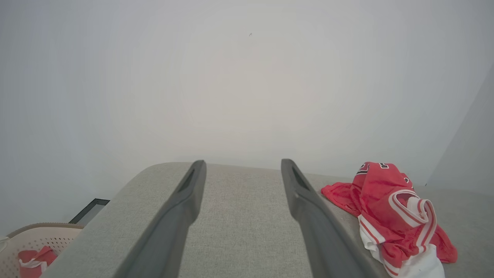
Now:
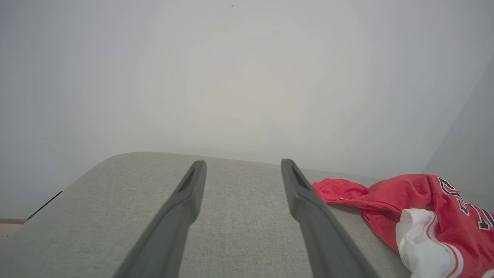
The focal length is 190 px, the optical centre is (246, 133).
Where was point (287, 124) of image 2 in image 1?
[301, 134]
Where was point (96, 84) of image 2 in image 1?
[131, 104]
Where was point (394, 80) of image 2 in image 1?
[398, 91]
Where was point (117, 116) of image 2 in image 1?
[149, 131]
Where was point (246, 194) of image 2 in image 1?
[269, 197]
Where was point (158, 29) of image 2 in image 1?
[187, 56]
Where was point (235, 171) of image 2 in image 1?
[257, 178]
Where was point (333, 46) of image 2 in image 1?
[340, 64]
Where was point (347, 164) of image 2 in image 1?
[358, 170]
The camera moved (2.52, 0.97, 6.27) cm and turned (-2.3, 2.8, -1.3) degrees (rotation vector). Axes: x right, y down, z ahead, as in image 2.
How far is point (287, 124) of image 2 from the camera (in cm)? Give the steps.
Same point in image 1: (301, 134)
Lens distortion: small
Without the rotation = (301, 134) rotated by (2.3, -2.8, 1.3) degrees = (291, 128)
Disparity in x = 291 - 287 = 4 px, too small to triangulate
Depth ≈ 58.2 cm
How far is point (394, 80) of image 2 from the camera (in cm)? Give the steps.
Same point in image 1: (398, 91)
Lens distortion: too large to triangulate
Depth ≈ 53.0 cm
